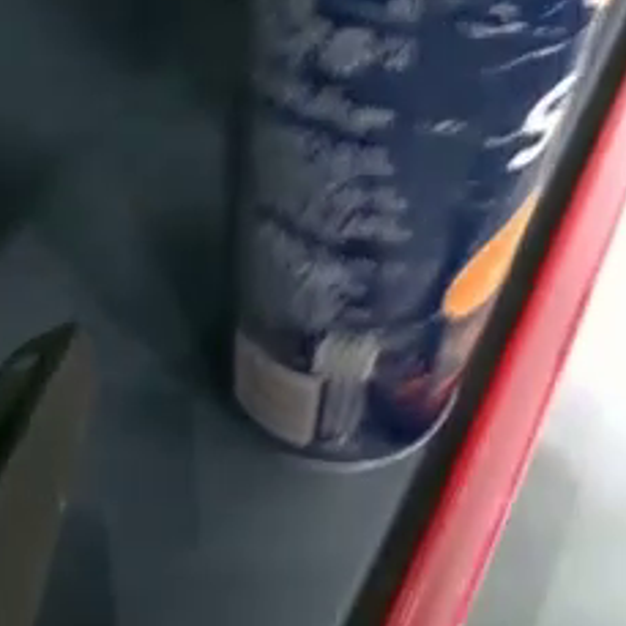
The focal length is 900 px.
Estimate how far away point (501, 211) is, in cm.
15.9
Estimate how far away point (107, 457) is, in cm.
23.4
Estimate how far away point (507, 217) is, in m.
0.162
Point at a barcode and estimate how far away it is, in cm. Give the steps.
Position in the image: (274, 392)
Opposite edges: (236, 371), (315, 419)
Span in the image = √((315 − 236)² + (419 − 371)²) = 92 px
True span ≈ 2.4 cm
Distance = focal length × true span ÷ span in the image = 900 × 2.4 ÷ 92 = 23.5 cm
